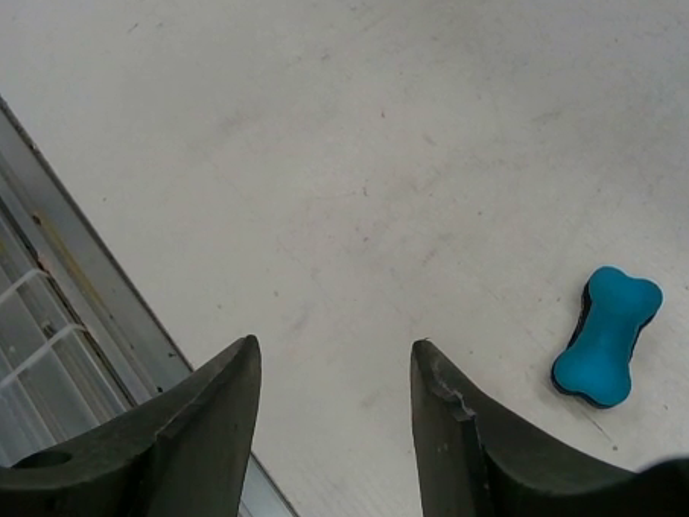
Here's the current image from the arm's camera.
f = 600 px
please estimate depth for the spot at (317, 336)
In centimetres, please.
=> The camera is 36.5 cm from the spot at (317, 336).
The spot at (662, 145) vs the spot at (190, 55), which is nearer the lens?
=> The spot at (662, 145), it seems.
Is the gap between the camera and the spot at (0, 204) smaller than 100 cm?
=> Yes
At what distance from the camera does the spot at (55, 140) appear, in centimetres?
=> 46.4 cm, roughly.
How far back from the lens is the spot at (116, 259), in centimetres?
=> 41.5 cm or so.
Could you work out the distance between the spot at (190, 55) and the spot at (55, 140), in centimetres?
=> Just about 12.3 cm.
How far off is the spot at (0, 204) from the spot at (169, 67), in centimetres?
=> Roughly 16.4 cm.
